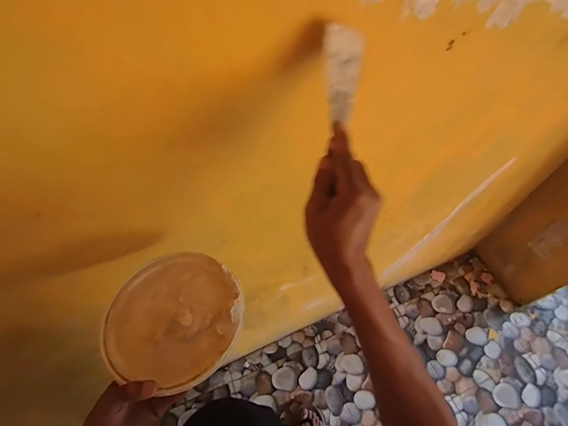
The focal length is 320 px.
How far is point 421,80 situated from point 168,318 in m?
0.473

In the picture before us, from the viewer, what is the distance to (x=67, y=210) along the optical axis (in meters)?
0.350

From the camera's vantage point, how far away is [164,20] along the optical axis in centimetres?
25.2

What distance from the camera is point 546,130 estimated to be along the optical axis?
2.496 ft

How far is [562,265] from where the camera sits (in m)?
1.185

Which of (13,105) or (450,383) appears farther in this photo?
(450,383)

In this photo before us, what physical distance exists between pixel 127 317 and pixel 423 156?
0.587 m

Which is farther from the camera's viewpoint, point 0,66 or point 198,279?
point 198,279

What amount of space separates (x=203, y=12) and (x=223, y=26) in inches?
0.81

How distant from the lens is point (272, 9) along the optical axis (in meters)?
0.278

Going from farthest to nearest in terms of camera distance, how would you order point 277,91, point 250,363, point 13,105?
1. point 250,363
2. point 277,91
3. point 13,105

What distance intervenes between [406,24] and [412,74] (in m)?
0.087

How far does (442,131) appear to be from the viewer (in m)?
0.583

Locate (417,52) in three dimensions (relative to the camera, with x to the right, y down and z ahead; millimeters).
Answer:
(167, -200, 393)

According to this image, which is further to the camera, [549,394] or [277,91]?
[549,394]

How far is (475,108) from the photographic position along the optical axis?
1.855ft

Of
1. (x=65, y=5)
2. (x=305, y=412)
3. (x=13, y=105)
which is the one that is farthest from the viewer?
(x=305, y=412)

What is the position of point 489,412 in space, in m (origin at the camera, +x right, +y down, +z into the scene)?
(0.832, 0.807, 1.278)

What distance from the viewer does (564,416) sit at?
1.266 metres

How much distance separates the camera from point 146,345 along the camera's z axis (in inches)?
15.41

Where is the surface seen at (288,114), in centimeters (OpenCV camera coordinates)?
(0.5, -12.1, 39.0)

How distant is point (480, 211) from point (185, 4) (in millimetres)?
1191

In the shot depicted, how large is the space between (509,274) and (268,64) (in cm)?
161.2
